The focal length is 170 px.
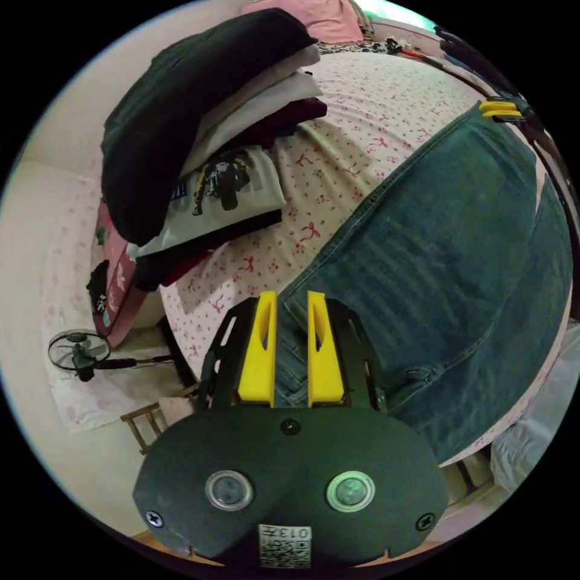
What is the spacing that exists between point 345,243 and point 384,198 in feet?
0.357

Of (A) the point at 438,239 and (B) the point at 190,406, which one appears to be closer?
(A) the point at 438,239

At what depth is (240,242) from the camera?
0.315 metres

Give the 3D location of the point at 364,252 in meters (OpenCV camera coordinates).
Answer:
(0.107, -0.062, 0.238)

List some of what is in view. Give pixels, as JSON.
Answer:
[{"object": "standing fan", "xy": [81, 356]}, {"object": "blue long pants", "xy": [447, 254]}, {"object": "bed", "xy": [356, 127]}]

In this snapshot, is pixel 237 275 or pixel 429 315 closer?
pixel 429 315

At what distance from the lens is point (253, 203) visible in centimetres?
22.7

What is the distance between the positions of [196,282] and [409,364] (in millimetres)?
437

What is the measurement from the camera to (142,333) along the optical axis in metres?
1.217

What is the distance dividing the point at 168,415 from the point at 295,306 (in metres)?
1.366

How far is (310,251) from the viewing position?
27.1 cm

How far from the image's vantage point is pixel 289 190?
289 mm

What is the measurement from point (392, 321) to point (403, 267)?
81 millimetres

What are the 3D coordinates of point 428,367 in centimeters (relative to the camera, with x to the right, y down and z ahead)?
(19.6, 10.5, 18.7)

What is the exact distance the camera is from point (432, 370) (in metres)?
0.182

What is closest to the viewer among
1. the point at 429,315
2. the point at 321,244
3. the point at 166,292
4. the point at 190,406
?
the point at 429,315

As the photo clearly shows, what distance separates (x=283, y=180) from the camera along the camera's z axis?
29.4 cm

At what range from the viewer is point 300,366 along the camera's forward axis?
0.793 feet
